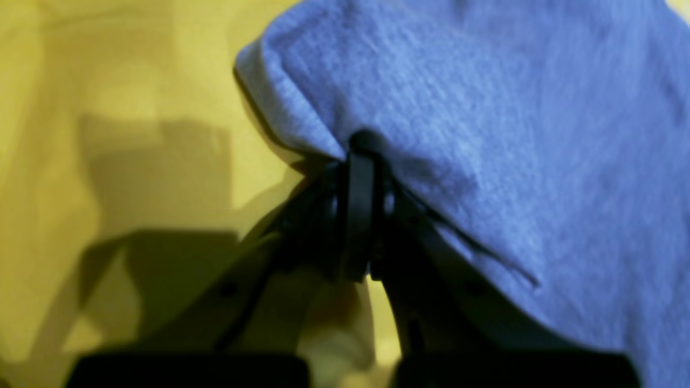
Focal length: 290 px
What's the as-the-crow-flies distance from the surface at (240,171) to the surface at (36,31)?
7.4 centimeters
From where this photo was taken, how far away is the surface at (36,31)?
8.9 centimeters or so.
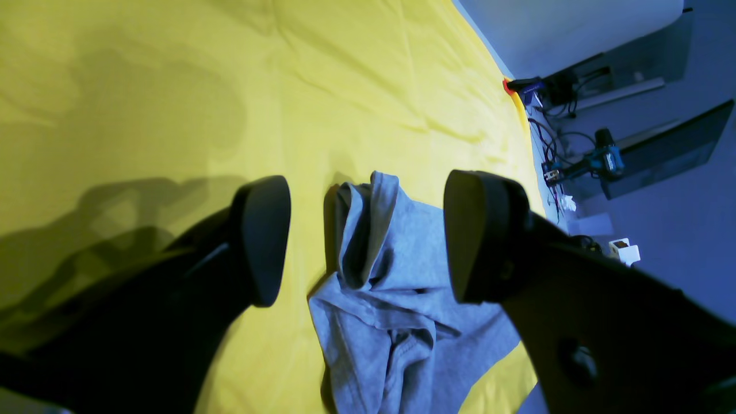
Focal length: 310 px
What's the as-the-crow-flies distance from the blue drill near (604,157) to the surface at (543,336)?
129.3 centimeters
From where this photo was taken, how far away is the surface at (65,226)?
12.4 centimeters or so.
